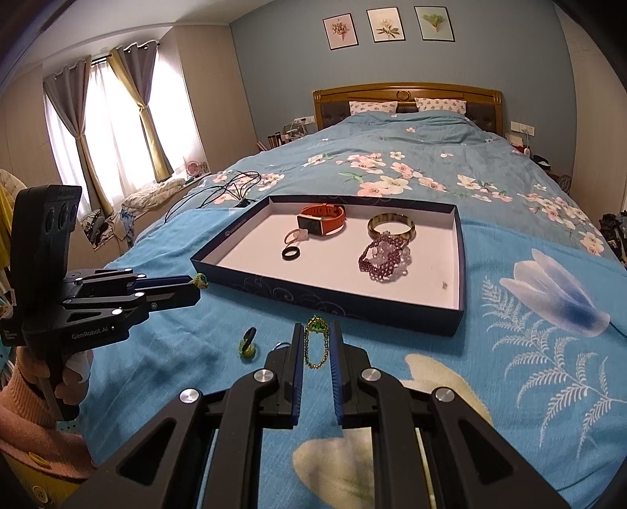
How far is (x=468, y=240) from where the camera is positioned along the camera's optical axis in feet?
0.83

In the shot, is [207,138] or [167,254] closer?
[167,254]

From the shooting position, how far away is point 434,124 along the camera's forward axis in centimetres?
135.1

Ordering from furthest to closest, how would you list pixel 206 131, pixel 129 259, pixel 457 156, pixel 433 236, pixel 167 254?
pixel 206 131
pixel 457 156
pixel 129 259
pixel 167 254
pixel 433 236

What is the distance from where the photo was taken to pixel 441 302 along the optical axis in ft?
0.64

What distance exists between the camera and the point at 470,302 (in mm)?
189

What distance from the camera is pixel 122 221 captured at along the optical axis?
154.1 cm

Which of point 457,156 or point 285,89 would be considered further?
point 285,89

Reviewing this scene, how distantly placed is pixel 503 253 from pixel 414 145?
41.75 inches

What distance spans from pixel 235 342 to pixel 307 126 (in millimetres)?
2663

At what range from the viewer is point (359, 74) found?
5.555ft

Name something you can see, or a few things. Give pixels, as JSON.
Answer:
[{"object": "black cord", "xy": [248, 347]}, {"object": "chain", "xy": [316, 345]}]

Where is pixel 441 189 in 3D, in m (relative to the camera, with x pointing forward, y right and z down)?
(0.575, 0.350, -0.226)

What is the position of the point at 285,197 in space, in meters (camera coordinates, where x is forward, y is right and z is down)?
(0.387, -0.049, -0.123)

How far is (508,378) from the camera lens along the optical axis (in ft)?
0.41

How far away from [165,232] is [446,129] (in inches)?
68.27

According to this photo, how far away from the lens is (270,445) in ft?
0.42

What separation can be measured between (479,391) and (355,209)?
282 mm
